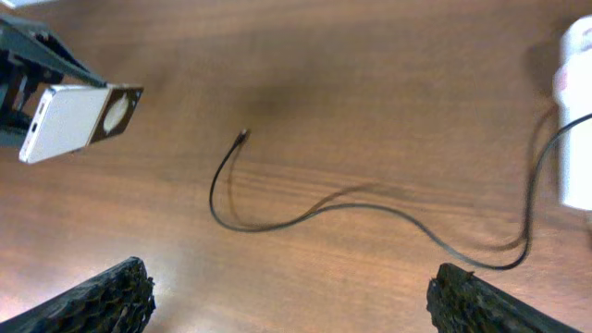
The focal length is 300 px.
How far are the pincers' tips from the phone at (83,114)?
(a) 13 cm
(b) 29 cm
b
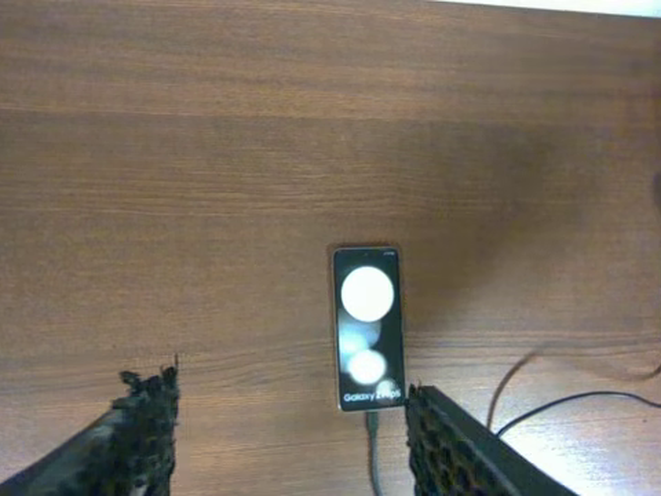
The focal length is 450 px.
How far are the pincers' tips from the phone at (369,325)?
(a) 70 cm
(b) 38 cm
b
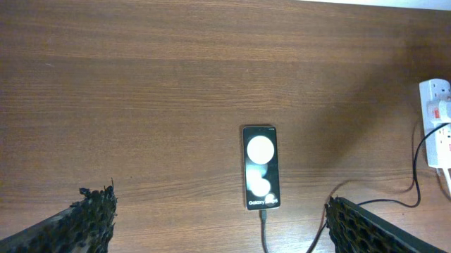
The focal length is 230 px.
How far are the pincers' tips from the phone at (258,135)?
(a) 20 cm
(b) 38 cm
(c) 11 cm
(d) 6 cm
b
